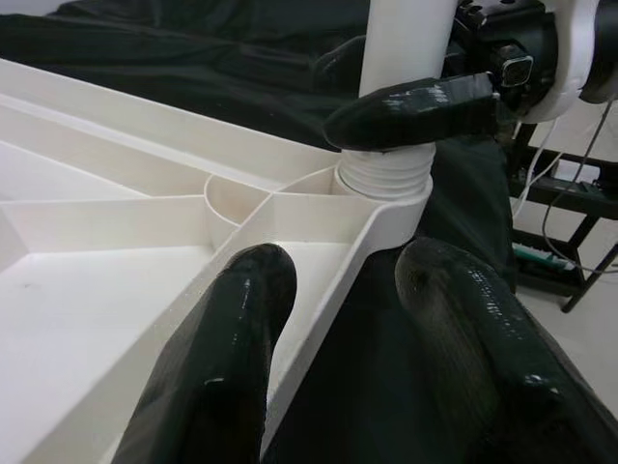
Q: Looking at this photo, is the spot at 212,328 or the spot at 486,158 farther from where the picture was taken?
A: the spot at 486,158
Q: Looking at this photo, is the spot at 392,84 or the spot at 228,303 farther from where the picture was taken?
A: the spot at 392,84
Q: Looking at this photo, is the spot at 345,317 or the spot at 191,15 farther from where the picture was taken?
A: the spot at 191,15
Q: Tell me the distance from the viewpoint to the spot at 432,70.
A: approx. 16.6cm
